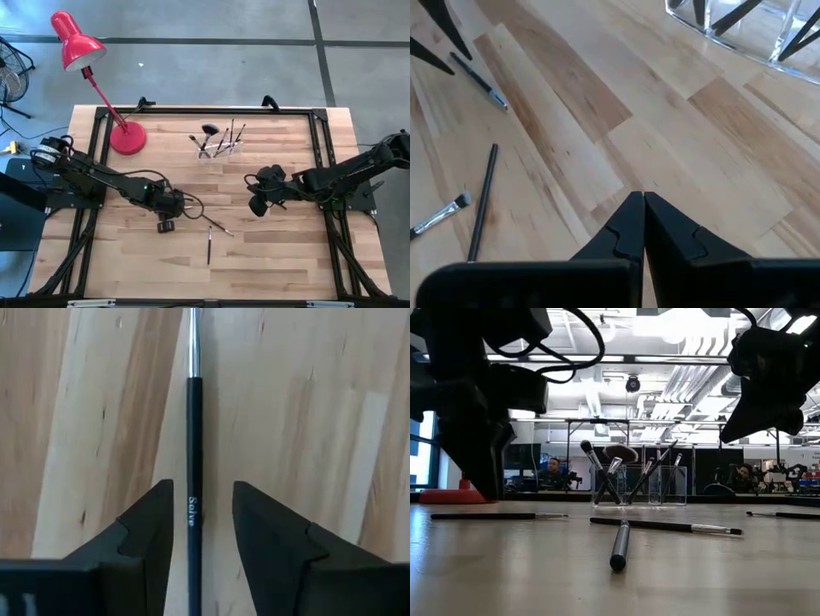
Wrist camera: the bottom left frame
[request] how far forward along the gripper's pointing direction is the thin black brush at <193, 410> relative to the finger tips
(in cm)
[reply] 2.5 centimetres.
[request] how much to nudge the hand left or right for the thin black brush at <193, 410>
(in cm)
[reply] Left by 0.5 centimetres.
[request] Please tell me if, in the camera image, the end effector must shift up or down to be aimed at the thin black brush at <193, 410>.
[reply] Up.
